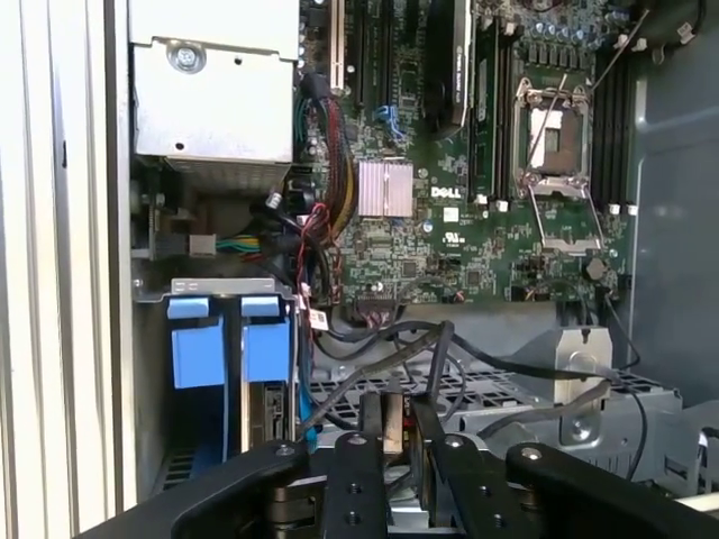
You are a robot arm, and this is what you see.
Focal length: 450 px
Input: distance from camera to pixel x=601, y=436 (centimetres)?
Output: approximately 32 cm
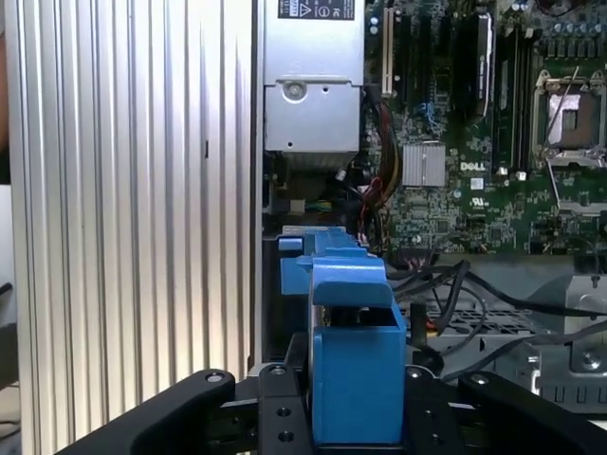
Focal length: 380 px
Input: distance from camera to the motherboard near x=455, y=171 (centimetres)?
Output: approximately 39 cm
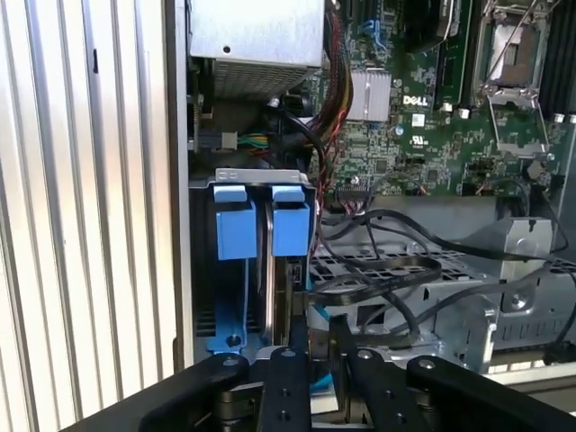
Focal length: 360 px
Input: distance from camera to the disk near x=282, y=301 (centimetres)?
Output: approximately 21 cm
